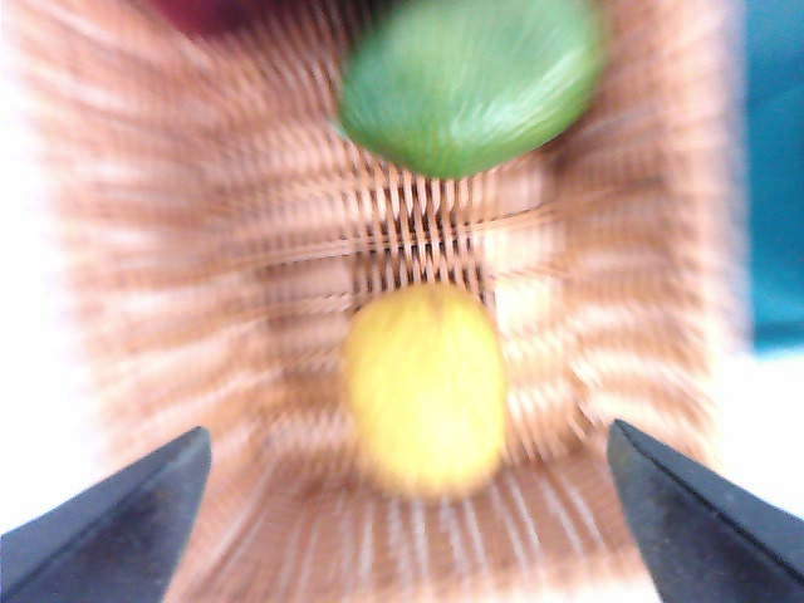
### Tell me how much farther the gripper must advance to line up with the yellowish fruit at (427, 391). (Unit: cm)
Around 5.9 cm forward.

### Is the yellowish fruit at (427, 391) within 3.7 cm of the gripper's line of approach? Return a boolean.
true

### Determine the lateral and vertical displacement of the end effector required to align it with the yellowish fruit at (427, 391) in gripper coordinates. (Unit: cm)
You'd move 0.4 cm right and 2.2 cm down.

